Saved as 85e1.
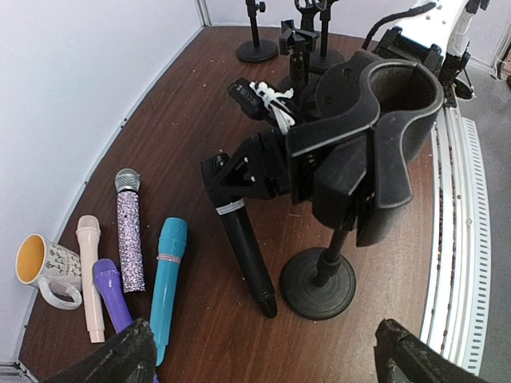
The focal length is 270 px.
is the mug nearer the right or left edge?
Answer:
left
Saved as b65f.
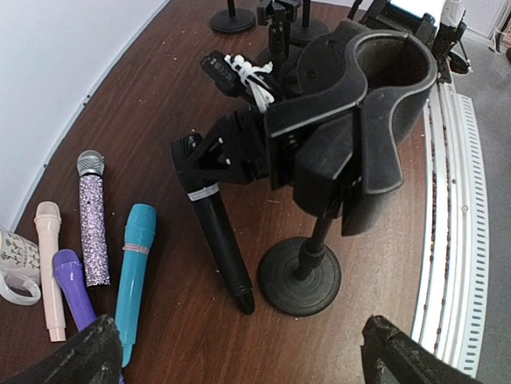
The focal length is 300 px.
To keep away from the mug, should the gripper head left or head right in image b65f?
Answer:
right
